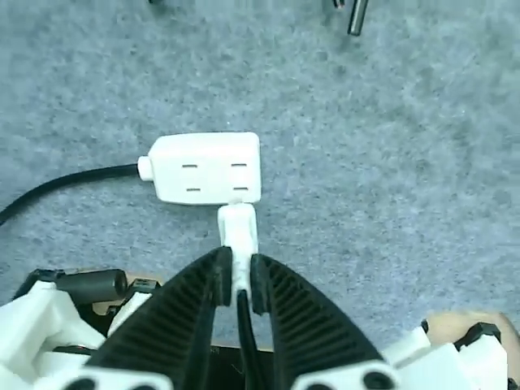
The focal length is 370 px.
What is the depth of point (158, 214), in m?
0.19
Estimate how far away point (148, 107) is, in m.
0.17
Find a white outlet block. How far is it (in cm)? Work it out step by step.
Location: (207, 168)
Opposite edges: (138, 168), (260, 168)
Span in pixels = 260 - 138 = 122 px
Actual span ≈ 5.6 cm
Depth = focal length × actual span / span in pixels = 370 × 5.6 / 122 = 17.0 cm
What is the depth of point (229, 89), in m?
0.16
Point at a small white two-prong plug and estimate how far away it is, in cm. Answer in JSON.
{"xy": [237, 231], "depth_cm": 14.2}
